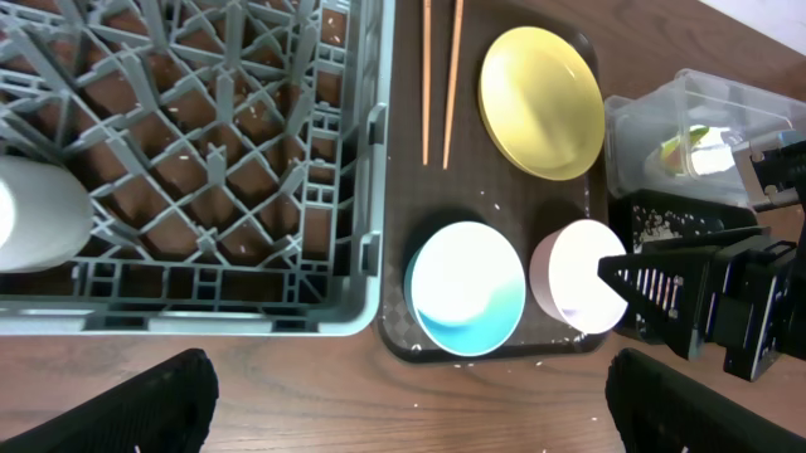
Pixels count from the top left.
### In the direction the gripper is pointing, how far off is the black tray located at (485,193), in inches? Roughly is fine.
14 in

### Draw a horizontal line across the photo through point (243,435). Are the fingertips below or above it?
Above

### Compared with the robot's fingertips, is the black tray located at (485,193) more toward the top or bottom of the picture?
Top

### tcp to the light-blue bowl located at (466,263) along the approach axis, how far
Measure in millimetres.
279 mm

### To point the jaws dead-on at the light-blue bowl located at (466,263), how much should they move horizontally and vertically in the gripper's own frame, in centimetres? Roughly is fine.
Right by 6 cm and down by 14 cm

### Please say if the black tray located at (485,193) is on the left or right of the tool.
Right

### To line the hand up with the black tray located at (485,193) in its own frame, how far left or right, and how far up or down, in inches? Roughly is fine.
Right by 3 in and down by 4 in

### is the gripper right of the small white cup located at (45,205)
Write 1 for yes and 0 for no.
1

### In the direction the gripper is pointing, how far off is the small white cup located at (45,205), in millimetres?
141 mm

